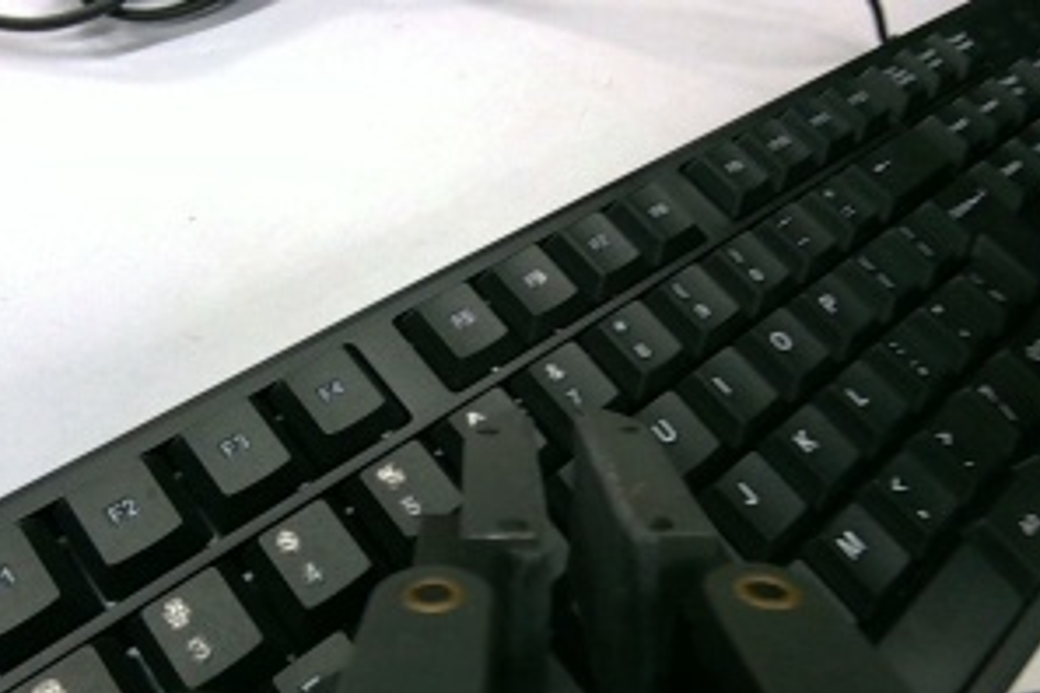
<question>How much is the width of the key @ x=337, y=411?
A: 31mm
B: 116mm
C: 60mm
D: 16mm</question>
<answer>D</answer>
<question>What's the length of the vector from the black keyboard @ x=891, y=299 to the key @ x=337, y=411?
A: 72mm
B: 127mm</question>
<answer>B</answer>
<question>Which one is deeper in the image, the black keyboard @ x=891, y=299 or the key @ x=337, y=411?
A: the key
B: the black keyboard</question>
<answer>B</answer>
